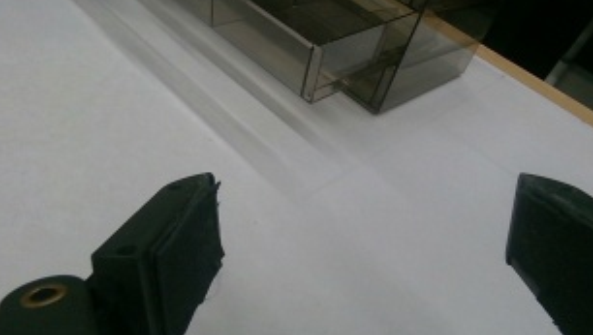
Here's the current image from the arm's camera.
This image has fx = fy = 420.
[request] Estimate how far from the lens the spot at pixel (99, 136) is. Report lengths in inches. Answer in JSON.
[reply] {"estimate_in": 8.0}
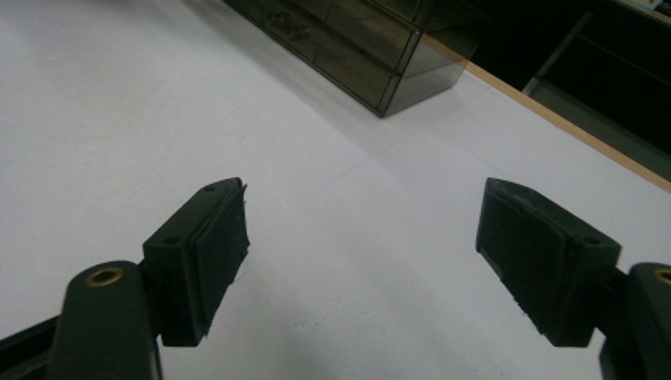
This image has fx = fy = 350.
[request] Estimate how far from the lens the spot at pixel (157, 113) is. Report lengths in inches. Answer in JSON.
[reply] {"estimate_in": 7.9}
